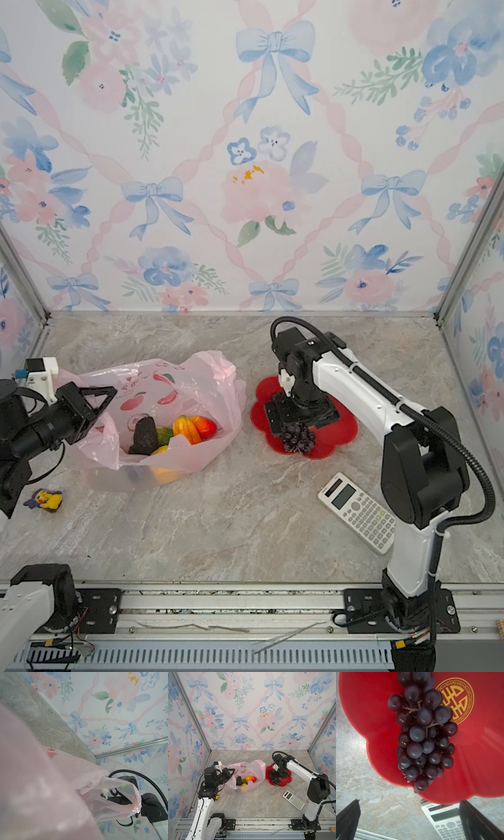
Measured from the fingertips in the gripper frame, the red plate near (503, 733) lies 133 mm right, 36 mm up and 76 mm forward.
